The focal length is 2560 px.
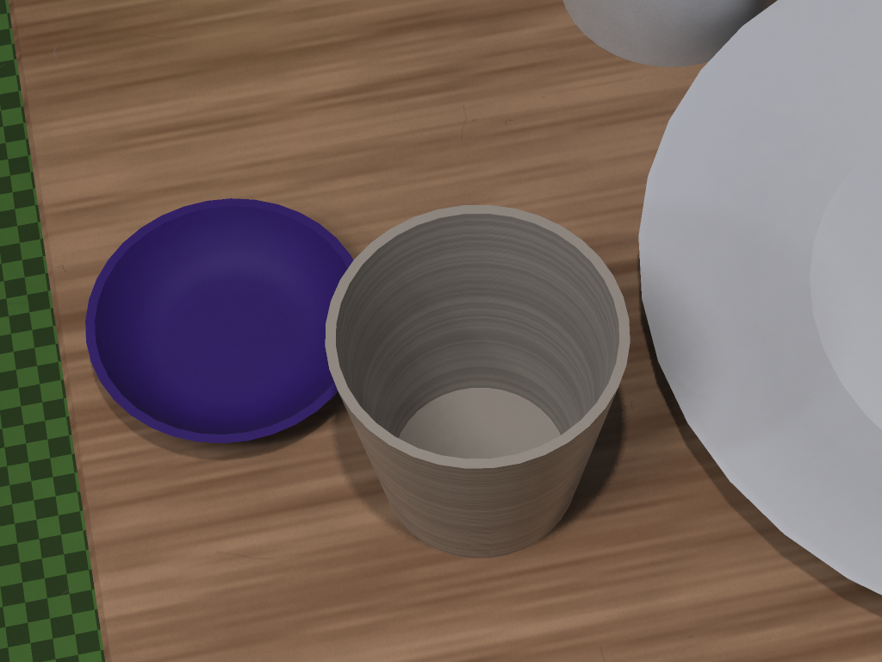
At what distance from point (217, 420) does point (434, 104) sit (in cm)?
14.1

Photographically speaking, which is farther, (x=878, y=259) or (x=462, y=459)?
(x=878, y=259)

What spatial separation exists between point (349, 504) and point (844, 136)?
209 millimetres

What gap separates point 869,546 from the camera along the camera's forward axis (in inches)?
29.98

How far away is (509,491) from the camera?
2.378 ft

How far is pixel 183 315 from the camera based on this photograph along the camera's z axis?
32.44 inches

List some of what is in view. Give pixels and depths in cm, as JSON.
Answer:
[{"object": "bowl", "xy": [218, 320], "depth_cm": 82.3}]

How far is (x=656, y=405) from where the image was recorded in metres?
0.808

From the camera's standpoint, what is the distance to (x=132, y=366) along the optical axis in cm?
81.0

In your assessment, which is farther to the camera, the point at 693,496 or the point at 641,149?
the point at 641,149

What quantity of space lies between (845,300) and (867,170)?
0.051 m

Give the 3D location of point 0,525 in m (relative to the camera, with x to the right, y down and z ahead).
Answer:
(-0.264, 0.116, 1.533)

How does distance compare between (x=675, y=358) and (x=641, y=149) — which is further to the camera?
(x=641, y=149)

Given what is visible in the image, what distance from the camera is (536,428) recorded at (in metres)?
0.800

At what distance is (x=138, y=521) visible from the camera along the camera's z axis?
0.791m

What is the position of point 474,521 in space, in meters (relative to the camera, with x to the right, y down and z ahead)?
(0.010, 0.055, 0.747)

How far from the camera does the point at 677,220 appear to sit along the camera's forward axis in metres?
0.819

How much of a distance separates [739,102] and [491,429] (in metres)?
0.141
